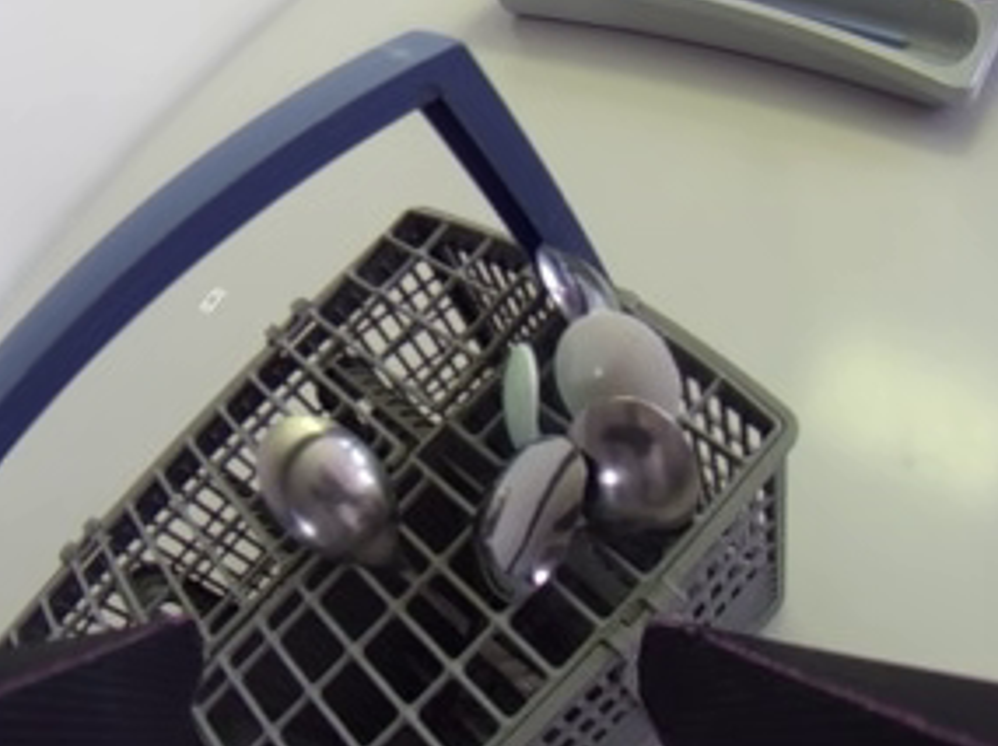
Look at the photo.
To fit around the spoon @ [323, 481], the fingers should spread 3 cm.
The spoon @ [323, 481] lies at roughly 19 cm from the camera.
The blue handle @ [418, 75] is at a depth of 14 cm.
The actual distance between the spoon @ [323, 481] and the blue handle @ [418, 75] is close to 10 cm.
